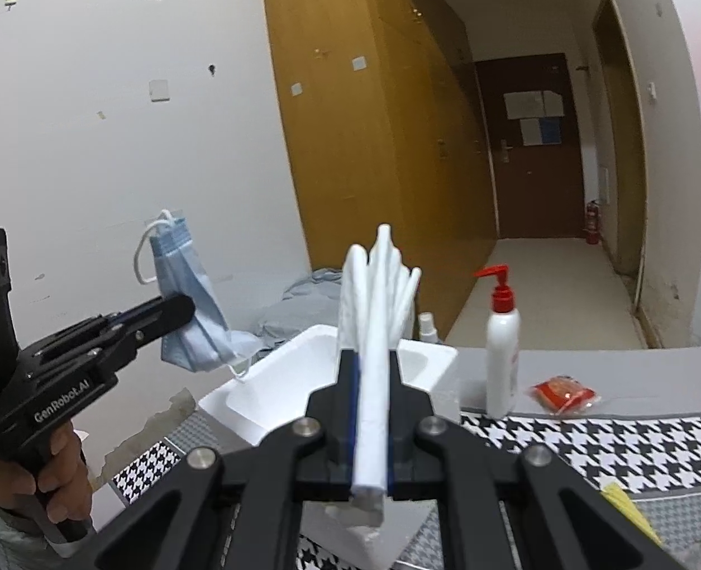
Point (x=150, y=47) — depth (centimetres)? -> About 91.6 centimetres.
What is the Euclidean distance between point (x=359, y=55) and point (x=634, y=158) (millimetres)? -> 2100 millimetres or so.
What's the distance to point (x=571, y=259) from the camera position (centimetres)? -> Looks like 265.7 centimetres.
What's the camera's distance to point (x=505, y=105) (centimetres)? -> Approximately 300.3 centimetres.
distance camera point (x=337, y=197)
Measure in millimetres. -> 1592 millimetres from the camera.
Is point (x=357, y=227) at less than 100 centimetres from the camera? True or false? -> False.
